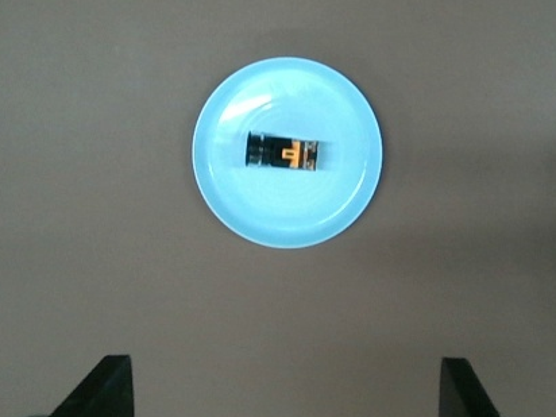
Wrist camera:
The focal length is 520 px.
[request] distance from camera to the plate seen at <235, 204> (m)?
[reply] 0.536 m
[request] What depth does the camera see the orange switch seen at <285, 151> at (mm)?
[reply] 489 mm
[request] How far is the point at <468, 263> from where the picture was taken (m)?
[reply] 0.529 m
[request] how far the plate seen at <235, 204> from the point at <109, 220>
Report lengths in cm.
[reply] 13.4 cm
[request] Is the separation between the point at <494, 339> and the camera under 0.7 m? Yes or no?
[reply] yes
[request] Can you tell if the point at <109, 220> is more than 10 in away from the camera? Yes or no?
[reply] yes
